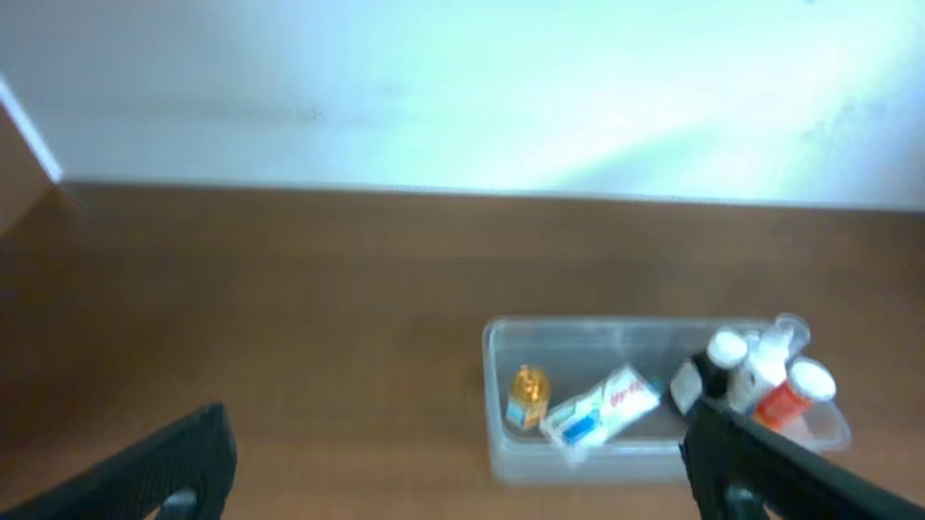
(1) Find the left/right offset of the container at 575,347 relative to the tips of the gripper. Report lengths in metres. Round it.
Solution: From here, 0.11 metres right.
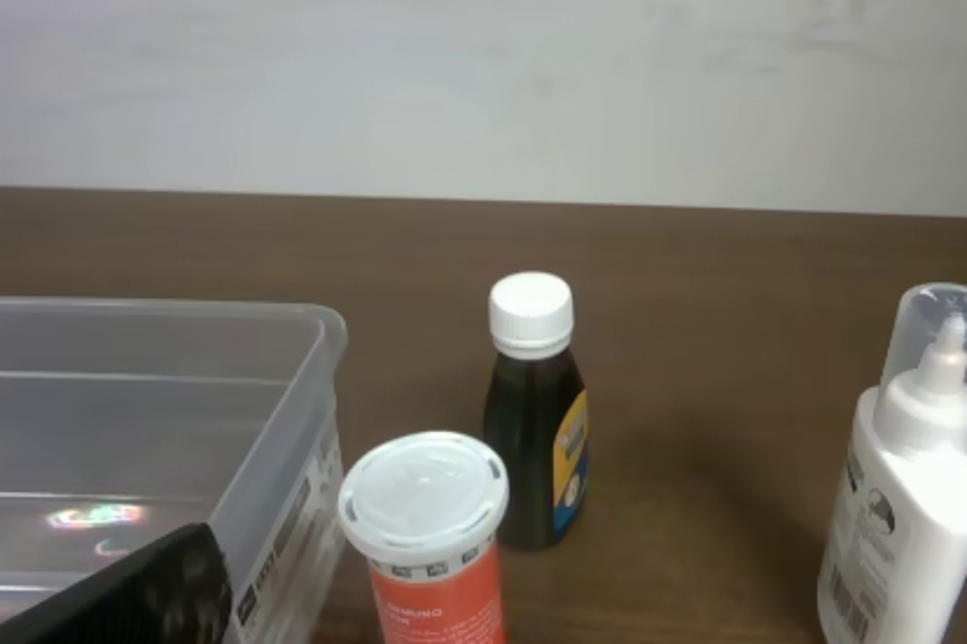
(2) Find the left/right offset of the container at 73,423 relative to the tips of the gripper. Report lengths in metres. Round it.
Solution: From here, 0.22 metres left.
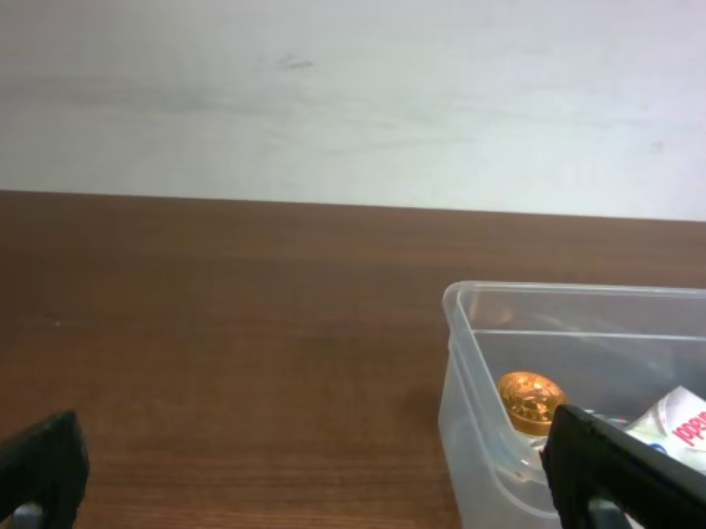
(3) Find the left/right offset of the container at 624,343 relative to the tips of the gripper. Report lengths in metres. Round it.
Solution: From here, 0.18 metres right.
